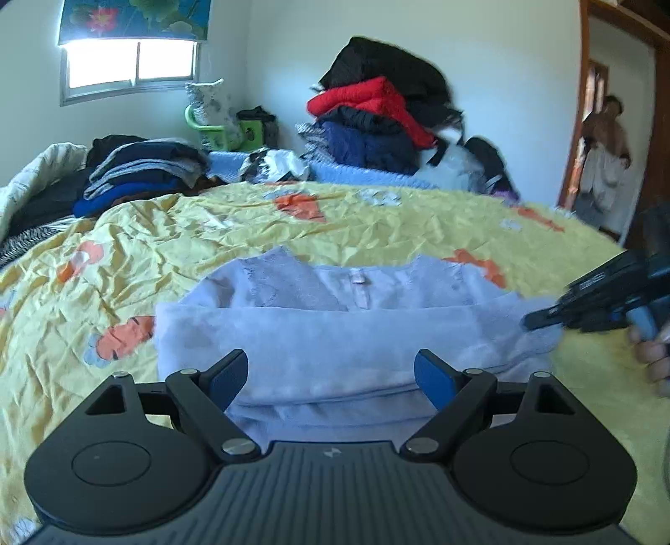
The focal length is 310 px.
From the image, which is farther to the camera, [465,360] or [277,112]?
[277,112]

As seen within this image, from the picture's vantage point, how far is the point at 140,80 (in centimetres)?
149.1

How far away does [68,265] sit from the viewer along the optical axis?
0.320 meters

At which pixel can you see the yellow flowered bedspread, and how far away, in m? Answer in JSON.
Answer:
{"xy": [210, 234], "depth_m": 0.433}

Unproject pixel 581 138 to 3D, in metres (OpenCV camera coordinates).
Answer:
(1.715, -0.955, 1.462)

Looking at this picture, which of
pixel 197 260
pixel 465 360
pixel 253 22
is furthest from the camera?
pixel 253 22

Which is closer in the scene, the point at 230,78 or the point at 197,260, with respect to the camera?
the point at 197,260

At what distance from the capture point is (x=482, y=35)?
4.635 feet

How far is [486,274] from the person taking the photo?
1.293ft

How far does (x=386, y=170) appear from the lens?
58.42 inches

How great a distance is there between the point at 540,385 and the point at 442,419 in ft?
0.118

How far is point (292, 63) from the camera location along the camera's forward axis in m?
2.077

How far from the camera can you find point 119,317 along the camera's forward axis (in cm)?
26.7

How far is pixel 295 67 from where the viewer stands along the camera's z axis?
2083mm

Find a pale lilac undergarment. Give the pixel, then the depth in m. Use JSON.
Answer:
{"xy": [356, 331], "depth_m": 0.283}

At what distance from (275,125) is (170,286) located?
94.91 inches

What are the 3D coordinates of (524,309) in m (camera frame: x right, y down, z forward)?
(0.221, 0.034, 0.307)

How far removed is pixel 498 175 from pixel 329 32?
1617mm

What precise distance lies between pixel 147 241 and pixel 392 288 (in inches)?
13.33
